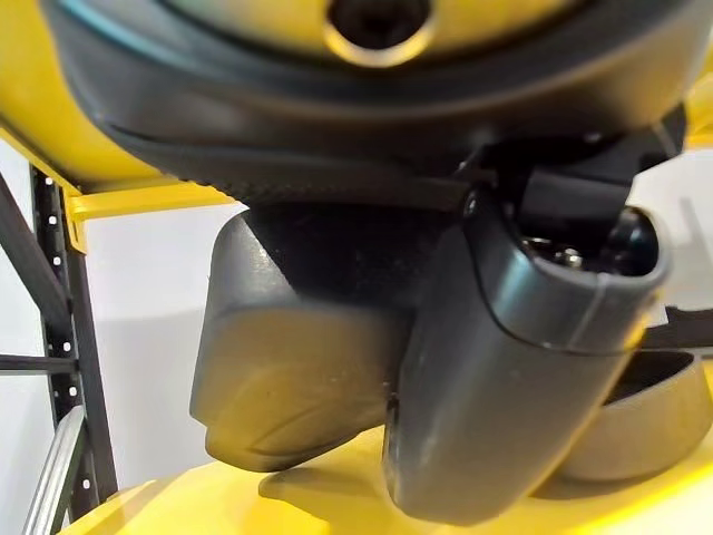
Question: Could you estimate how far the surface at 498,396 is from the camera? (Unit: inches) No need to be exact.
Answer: 2 inches

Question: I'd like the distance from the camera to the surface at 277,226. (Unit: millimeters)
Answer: 77 millimeters

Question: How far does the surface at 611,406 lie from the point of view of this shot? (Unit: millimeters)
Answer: 116 millimeters

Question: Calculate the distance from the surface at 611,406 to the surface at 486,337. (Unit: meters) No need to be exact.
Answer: 0.10 meters

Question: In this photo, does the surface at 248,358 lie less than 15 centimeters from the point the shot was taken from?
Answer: yes

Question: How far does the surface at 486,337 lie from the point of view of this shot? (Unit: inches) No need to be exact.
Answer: 2 inches

